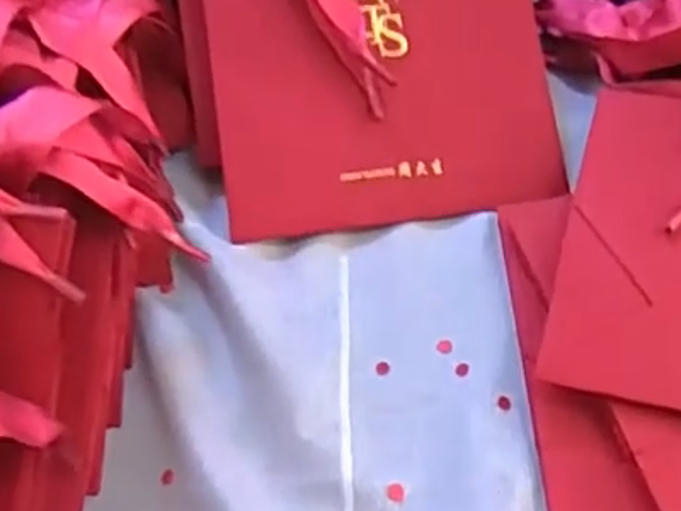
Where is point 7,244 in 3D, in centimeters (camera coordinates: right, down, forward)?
(-9.6, -0.3, 28.1)

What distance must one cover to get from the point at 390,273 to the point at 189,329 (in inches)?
3.17

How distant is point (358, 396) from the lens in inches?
13.41

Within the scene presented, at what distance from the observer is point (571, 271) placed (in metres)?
0.330

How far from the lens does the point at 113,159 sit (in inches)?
12.75

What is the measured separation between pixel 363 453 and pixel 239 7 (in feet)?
0.645

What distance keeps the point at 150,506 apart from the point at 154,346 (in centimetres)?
5.8

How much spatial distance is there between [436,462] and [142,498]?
10.0 centimetres

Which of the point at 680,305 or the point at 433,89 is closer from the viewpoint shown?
the point at 680,305

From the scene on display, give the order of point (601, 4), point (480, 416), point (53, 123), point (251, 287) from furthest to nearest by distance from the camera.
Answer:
point (601, 4) → point (251, 287) → point (480, 416) → point (53, 123)

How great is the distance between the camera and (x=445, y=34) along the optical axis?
0.406 m

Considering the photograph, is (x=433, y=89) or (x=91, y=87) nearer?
(x=91, y=87)

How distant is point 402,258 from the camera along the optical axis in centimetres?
37.9

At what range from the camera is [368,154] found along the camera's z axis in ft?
1.286

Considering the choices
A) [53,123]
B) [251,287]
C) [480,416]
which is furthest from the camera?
[251,287]

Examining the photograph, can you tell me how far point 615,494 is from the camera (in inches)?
12.12

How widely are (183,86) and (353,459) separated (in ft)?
0.611

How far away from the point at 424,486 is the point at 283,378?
0.065 m

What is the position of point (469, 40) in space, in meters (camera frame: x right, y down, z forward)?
(0.055, -0.092, 0.404)

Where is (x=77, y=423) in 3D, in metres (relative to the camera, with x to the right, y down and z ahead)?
(-0.087, 0.056, 0.320)

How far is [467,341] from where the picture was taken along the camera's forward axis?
0.351m

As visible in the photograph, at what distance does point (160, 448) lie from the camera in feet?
1.087

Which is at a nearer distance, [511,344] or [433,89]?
[511,344]
